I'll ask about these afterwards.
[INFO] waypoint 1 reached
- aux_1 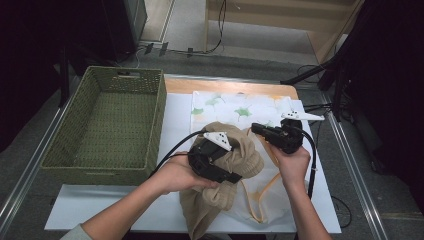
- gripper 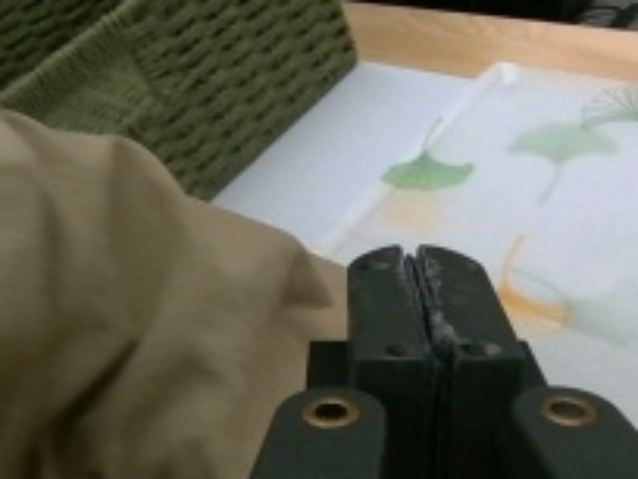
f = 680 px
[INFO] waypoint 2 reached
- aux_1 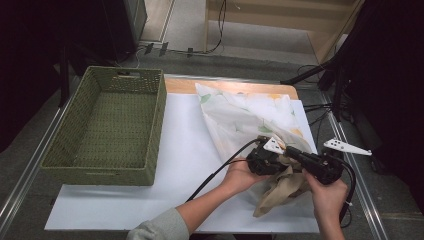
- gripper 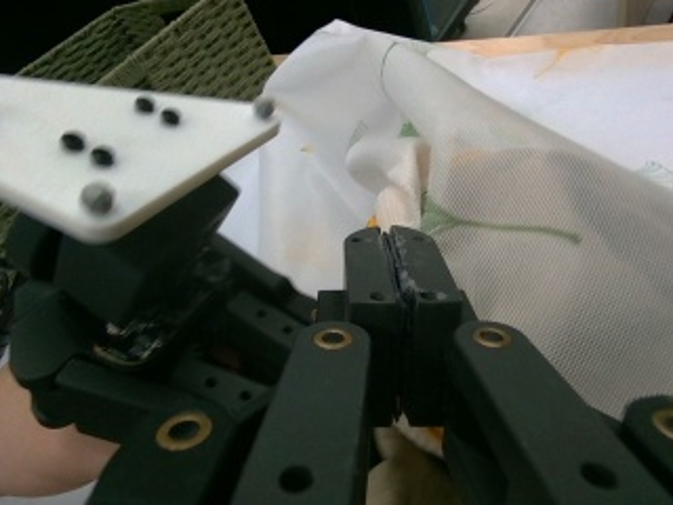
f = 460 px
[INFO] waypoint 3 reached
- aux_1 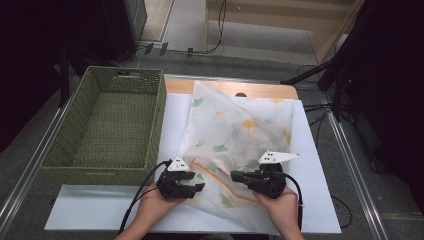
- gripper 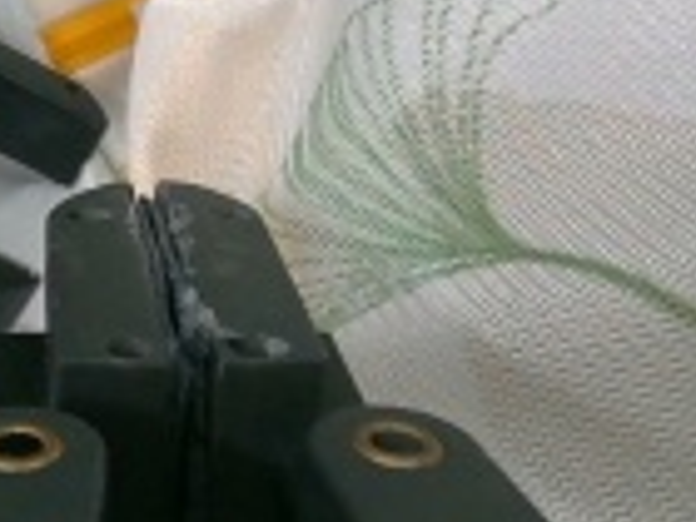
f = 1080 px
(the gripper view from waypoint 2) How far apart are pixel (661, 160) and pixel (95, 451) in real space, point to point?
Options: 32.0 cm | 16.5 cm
32.0 cm
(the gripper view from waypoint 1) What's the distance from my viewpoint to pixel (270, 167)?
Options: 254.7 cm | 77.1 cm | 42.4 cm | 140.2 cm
42.4 cm
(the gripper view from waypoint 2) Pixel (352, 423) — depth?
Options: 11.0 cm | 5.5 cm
5.5 cm
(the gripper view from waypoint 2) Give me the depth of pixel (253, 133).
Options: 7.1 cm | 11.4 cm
11.4 cm
